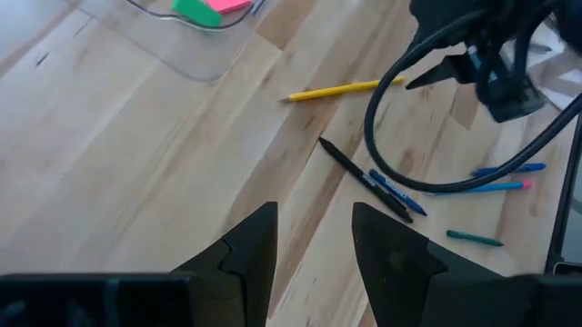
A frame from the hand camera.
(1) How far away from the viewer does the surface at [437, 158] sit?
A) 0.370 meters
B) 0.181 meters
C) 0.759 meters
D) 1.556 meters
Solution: A
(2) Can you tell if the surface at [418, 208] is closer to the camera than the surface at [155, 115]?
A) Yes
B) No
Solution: B
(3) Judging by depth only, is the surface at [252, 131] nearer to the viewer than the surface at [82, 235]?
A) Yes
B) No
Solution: B
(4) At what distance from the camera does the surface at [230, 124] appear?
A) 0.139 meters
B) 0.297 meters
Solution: B
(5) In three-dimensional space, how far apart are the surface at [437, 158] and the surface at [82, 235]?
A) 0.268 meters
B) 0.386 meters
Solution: B
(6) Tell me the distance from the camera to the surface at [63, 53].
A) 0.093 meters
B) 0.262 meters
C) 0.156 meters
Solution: B
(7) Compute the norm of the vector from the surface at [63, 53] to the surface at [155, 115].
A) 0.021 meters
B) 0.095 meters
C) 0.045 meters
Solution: B
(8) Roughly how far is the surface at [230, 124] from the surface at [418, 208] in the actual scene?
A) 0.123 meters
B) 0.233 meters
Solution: B
